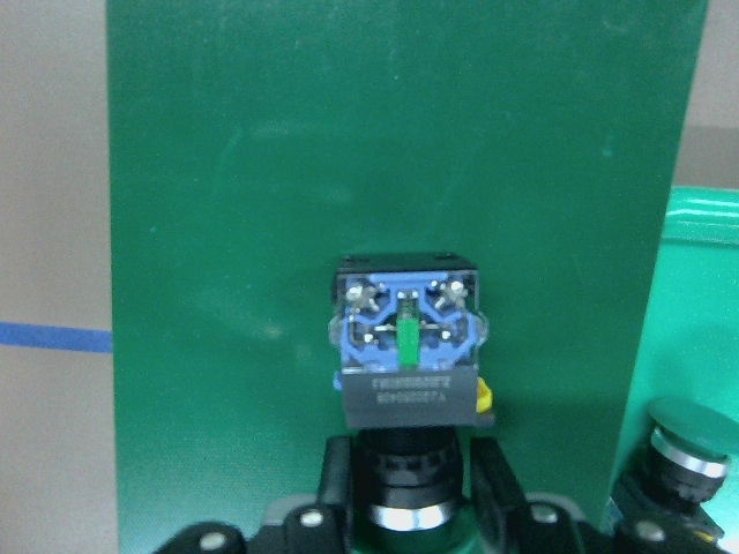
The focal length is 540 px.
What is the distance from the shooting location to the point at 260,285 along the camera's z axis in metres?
0.151

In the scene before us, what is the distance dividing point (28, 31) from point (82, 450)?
173 mm

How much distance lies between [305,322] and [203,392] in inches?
1.46

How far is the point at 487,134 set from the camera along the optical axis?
0.470ft

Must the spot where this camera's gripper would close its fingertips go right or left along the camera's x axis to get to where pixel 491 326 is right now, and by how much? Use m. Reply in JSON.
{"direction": "right", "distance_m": 0.023}

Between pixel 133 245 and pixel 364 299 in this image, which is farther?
pixel 133 245

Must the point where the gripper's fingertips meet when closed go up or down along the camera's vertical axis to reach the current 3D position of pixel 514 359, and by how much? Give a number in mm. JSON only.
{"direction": "up", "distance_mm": 34}

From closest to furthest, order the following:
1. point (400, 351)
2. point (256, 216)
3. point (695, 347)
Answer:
point (400, 351), point (256, 216), point (695, 347)

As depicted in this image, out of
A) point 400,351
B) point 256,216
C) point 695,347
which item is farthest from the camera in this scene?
point 695,347

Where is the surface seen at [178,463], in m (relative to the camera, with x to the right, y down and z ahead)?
(-0.058, 0.056, 0.162)

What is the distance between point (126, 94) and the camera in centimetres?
13.9

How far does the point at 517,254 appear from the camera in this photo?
0.492 feet

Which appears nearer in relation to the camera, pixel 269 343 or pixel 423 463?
pixel 423 463

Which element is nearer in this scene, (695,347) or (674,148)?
(674,148)

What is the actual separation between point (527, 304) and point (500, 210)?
2.8cm

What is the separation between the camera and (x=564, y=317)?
0.154 m

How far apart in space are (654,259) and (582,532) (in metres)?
0.077

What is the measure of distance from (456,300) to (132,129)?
0.313ft

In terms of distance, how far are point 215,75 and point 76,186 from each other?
0.349ft

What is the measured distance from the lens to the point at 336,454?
14.5 cm

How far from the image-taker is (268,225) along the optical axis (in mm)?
148

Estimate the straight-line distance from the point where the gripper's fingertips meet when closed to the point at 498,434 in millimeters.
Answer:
28

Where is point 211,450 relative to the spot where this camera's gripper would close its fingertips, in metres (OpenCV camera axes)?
(-0.060, -0.005, 0.002)

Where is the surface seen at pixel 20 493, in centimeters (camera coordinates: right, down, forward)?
(-15.9, 9.8, 24.1)

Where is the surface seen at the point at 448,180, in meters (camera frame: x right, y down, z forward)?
(0.021, -0.026, 0.146)

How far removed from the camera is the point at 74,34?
0.200 m

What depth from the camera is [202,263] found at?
5.89 inches
